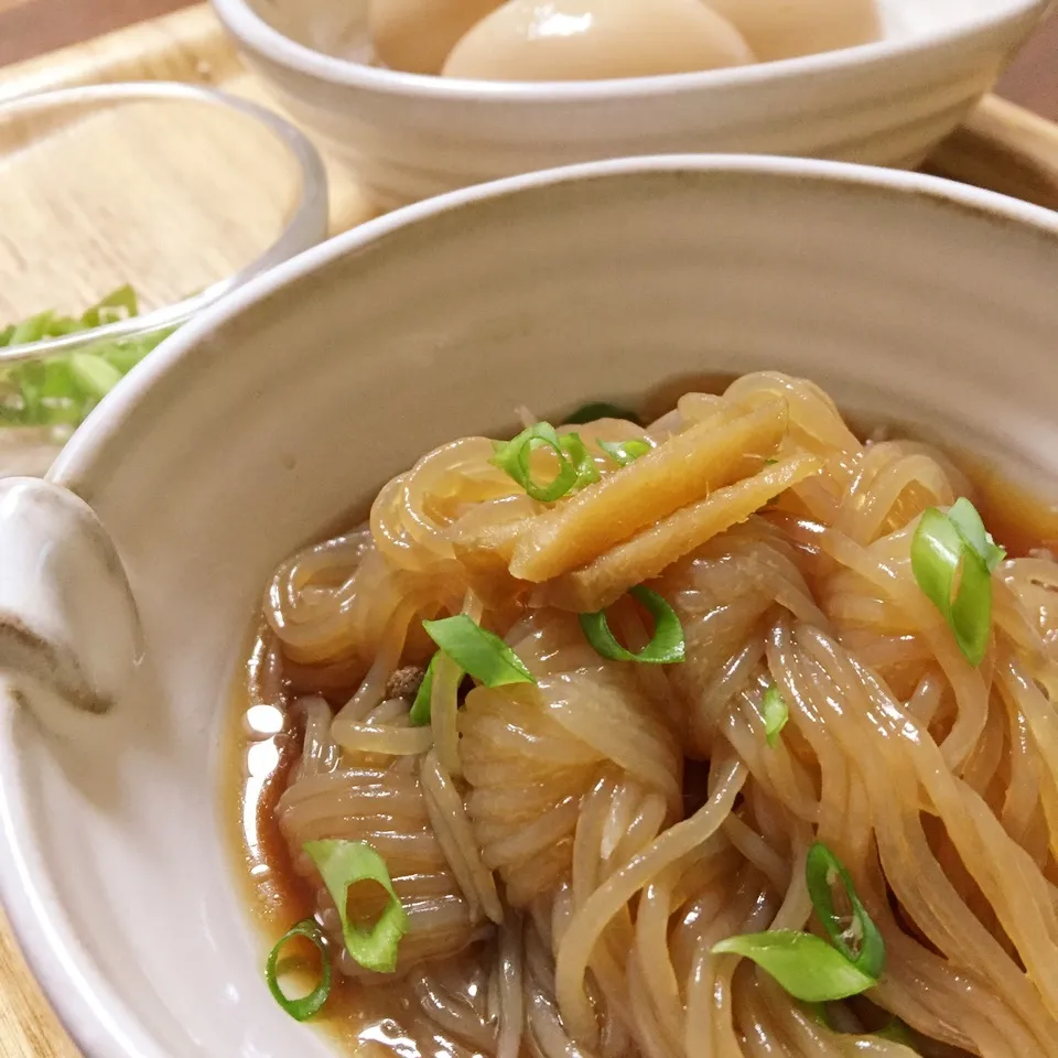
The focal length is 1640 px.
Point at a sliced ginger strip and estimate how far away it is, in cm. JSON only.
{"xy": [673, 537], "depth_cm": 19.1}
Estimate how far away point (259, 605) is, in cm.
22.5
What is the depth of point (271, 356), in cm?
22.1
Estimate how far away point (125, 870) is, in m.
0.181
